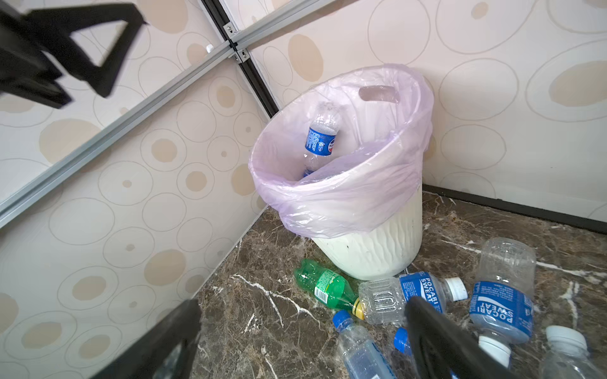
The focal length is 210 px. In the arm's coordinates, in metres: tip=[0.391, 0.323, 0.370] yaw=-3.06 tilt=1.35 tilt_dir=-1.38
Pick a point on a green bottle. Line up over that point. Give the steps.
Green bottle: at (317, 279)
Where the gripper would land: below the image
Gap right in the image ≈ -0.105 m
Gap up in the image ≈ 0.169 m
Image right, in the arm's axes = (cos(yaw), sin(yaw)) = (cos(-3.06), sin(-3.06)) = (-0.997, -0.082)
Image up, in the arm's axes = (-sin(yaw), cos(yaw)) = (0.082, -0.997)
Move = gap right * image right + gap up * image up = -0.105 * (-0.997, -0.082) + 0.169 * (0.082, -0.997) = (0.119, -0.160) m
Target = tip + move = (0.391, 0.323) + (0.119, -0.160) = (0.510, 0.163) m
Length of the move = sqrt(0.119^2 + (-0.160)^2) = 0.199 m
Lined up before the move (within 0.02 m)? 0.199 >= 0.02, so no
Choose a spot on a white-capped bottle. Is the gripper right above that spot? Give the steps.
White-capped bottle: at (384, 295)
Where the gripper would land: below the image
Gap right in the image ≈ 0.014 m
Gap up in the image ≈ 0.117 m
Image right, in the arm's axes = (cos(yaw), sin(yaw)) = (cos(-3.06), sin(-3.06)) = (-0.997, -0.082)
Image up, in the arm's axes = (-sin(yaw), cos(yaw)) = (0.082, -0.997)
Move = gap right * image right + gap up * image up = 0.014 * (-0.997, -0.082) + 0.117 * (0.082, -0.997) = (-0.004, -0.118) m
Target = tip + move = (0.391, 0.323) + (-0.004, -0.118) = (0.387, 0.205) m
Length of the move = sqrt((-0.004)^2 + (-0.118)^2) = 0.118 m
Lined up (within 0.02 m)? 0.118 >= 0.02, so no
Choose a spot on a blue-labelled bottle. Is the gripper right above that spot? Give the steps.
Blue-labelled bottle: at (325, 125)
Where the gripper would land: below the image
Gap right in the image ≈ 0.001 m
Gap up in the image ≈ 0.391 m
Image right, in the arm's axes = (cos(yaw), sin(yaw)) = (cos(-3.06), sin(-3.06)) = (-0.997, -0.082)
Image up, in the arm's axes = (-sin(yaw), cos(yaw)) = (0.082, -0.997)
Move = gap right * image right + gap up * image up = 0.001 * (-0.997, -0.082) + 0.391 * (0.082, -0.997) = (0.031, -0.390) m
Target = tip + move = (0.391, 0.323) + (0.031, -0.390) = (0.422, -0.067) m
Length of the move = sqrt(0.031^2 + (-0.390)^2) = 0.391 m
Lined up (within 0.02 m)? 0.391 >= 0.02, so no
